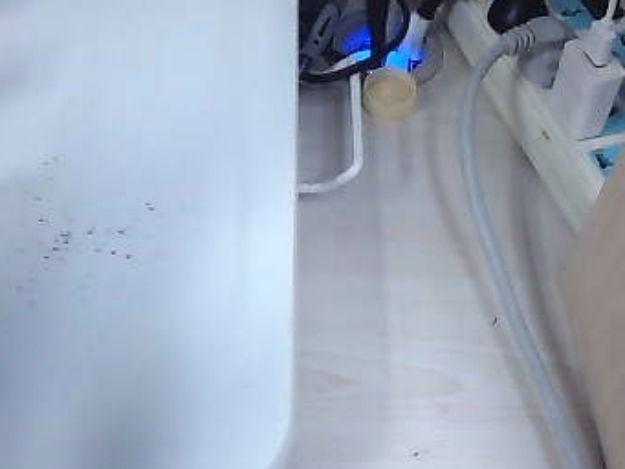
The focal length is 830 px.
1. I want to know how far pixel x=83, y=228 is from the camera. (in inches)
14.3 inches
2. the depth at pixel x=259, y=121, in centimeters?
40.8 centimeters
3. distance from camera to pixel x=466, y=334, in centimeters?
40.4 centimeters
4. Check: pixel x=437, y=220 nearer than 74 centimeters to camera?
yes
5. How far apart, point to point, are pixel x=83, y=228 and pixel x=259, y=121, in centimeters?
10.0 centimeters
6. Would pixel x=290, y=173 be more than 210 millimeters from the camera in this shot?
yes
